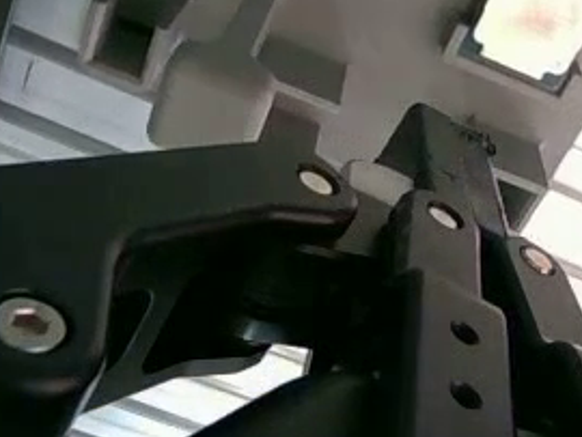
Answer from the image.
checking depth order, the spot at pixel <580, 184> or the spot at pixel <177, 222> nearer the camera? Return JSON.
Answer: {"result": "spot at pixel <177, 222>"}
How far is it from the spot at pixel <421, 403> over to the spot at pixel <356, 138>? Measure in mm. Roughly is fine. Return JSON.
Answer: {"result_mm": 310}
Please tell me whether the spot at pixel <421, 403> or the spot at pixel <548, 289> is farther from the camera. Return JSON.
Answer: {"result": "spot at pixel <548, 289>"}
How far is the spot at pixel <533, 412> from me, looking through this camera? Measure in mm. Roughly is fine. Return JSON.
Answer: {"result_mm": 105}
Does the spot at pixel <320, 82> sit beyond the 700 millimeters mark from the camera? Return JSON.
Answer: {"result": false}
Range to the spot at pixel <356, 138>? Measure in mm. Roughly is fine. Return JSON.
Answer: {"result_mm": 385}
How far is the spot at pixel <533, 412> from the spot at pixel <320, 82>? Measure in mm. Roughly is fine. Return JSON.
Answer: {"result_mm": 254}
